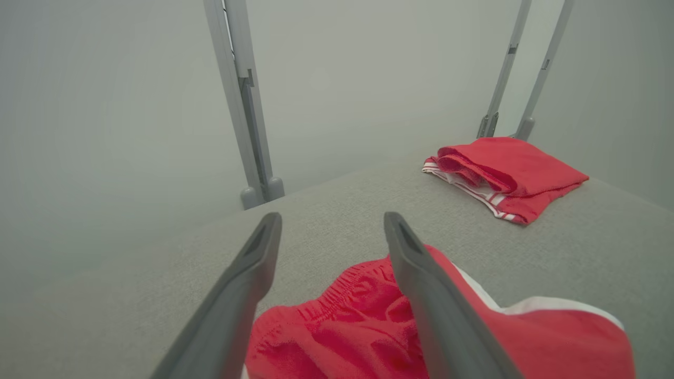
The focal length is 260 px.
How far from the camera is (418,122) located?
2.937ft

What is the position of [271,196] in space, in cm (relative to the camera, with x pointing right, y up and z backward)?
(-17.7, 1.4, -70.7)

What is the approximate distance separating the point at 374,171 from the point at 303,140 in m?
0.289

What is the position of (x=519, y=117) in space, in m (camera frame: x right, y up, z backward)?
(0.785, 0.361, -1.088)

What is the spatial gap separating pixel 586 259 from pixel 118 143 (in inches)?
28.13

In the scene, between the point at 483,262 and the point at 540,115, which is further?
the point at 540,115

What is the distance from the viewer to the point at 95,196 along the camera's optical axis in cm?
47.5

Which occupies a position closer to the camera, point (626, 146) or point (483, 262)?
point (483, 262)

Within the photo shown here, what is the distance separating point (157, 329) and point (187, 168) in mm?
409

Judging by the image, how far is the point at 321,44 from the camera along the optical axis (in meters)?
0.580

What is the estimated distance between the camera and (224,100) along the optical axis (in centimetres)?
52.5

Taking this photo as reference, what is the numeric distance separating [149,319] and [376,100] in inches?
27.99

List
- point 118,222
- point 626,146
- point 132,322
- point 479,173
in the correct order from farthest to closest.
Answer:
point 626,146 → point 118,222 → point 479,173 → point 132,322

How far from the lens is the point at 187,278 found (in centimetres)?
26.7

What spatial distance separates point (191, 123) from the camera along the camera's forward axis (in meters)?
0.511

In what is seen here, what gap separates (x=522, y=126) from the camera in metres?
1.086

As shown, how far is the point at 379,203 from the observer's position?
363mm
